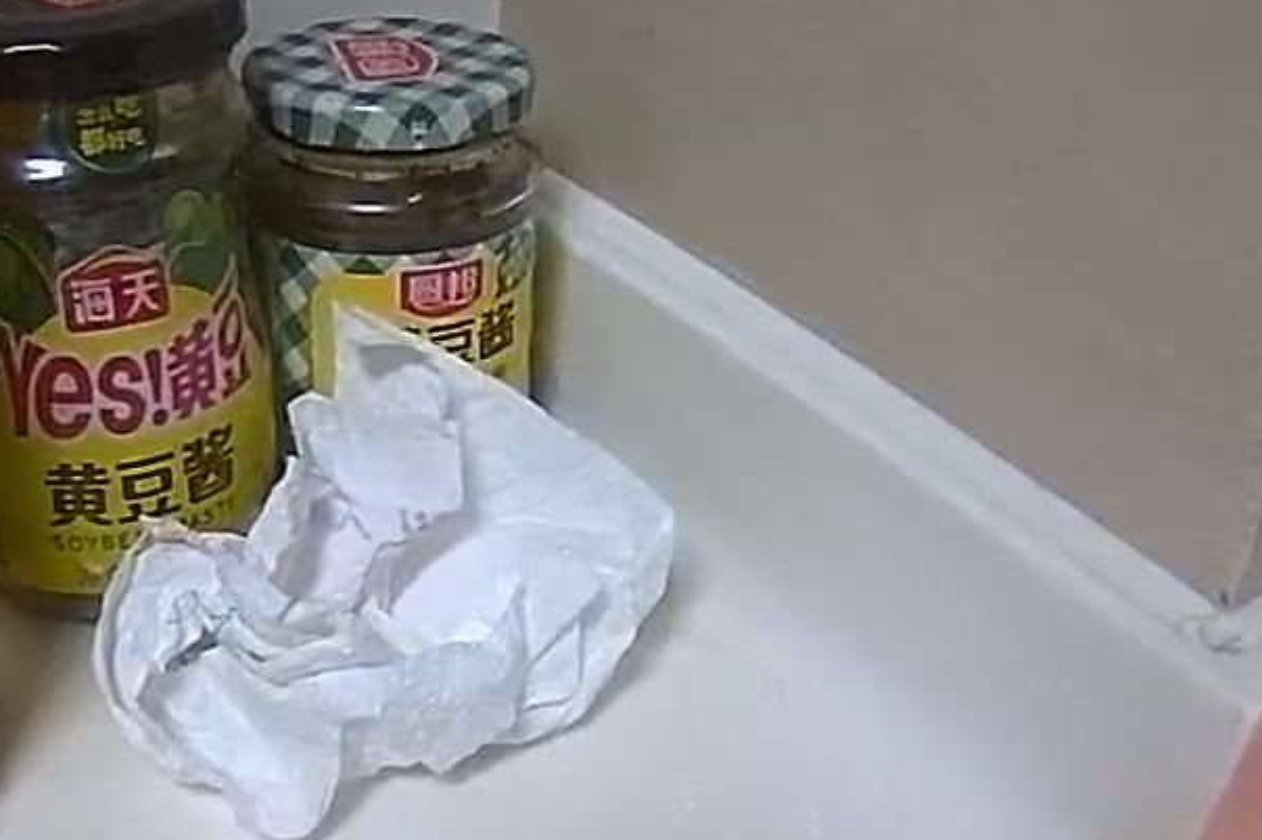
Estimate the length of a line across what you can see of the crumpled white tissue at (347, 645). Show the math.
Real size ≈ 9.2 cm
Opposite edges: (227, 806), (532, 399)
Apparent size = √((532 - 227)² + (806 - 399)²) = 509 px
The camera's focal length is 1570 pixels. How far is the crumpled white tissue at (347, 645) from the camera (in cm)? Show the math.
Distance from the camera = focal length · real size / apparent size = 1570 · 9.2 / 509 = 28.4 cm
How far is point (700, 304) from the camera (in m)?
0.31
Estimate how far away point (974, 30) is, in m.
0.24
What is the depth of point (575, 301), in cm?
34.5
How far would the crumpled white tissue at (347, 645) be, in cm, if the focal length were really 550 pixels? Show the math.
Distance from the camera = focal length · real size / apparent size = 550 · 9.2 / 509 = 9.9 cm
